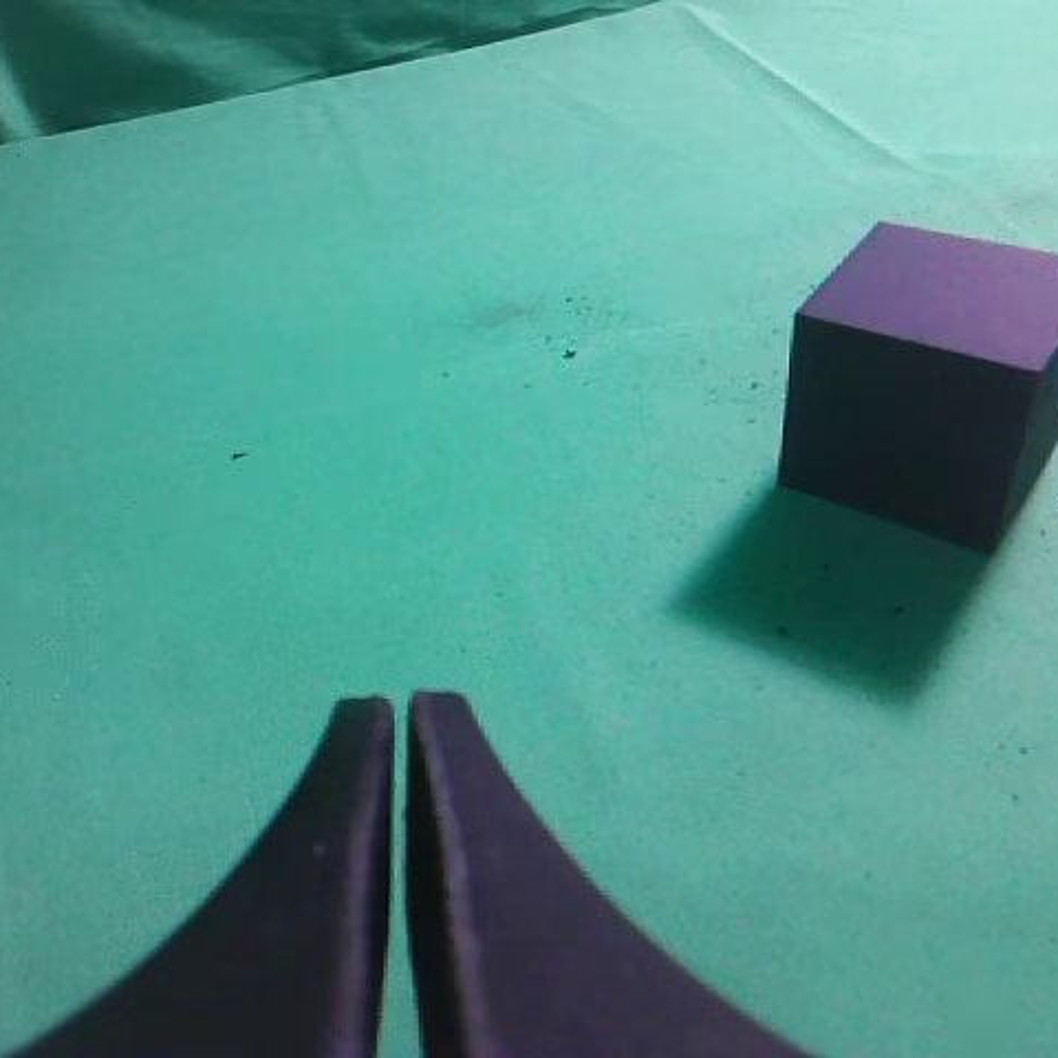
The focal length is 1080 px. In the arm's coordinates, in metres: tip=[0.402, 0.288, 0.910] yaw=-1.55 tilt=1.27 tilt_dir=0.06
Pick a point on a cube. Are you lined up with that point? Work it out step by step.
Cube: at (935, 406)
Where the gripper would land if lowered straight down: below the image
Offset right in the image: about 0.131 m
Offset up in the image: about 0.164 m
Image right, in the arm's axes = (cos(yaw), sin(yaw)) = (cos(-1.55), sin(-1.55)) = (0.021, -1.000)
Image up, in the arm's axes = (-sin(yaw), cos(yaw)) = (1.000, 0.021)
Move = offset right * image right + offset up * image up = 0.131 * (0.021, -1.000) + 0.164 * (1.000, 0.021) = (0.167, -0.128) m
Goal = tip + move = (0.402, 0.288) + (0.167, -0.128) = (0.569, 0.160) m
Distance to move = sqrt(0.167^2 + (-0.128)^2) = 0.210 m
Lined up (within 0.02 m)? 0.210 >= 0.02, so no
